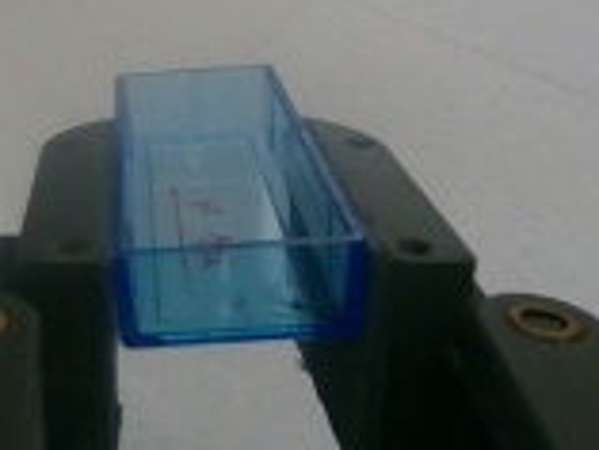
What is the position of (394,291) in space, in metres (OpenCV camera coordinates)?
(0.008, 0.006, 0.078)

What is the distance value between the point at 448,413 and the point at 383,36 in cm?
17.3

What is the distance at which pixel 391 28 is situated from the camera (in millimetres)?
242

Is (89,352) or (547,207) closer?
(89,352)

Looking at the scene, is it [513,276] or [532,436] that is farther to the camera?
[513,276]

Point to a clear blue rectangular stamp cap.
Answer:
(234,207)

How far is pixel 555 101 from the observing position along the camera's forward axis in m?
0.229

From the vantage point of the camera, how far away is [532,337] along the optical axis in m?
0.075

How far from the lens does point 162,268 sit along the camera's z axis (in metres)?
0.079

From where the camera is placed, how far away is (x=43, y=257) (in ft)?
0.242

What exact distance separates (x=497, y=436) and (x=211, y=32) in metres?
0.191

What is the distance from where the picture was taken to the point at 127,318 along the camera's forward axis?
0.260 ft

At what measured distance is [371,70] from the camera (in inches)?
9.23

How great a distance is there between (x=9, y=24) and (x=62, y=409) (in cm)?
19.6

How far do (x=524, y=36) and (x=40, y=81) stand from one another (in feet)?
0.449

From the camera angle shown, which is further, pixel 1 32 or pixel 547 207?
pixel 1 32

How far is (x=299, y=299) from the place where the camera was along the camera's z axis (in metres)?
0.082

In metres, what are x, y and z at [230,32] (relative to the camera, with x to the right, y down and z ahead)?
(-0.020, -0.057, 0.242)
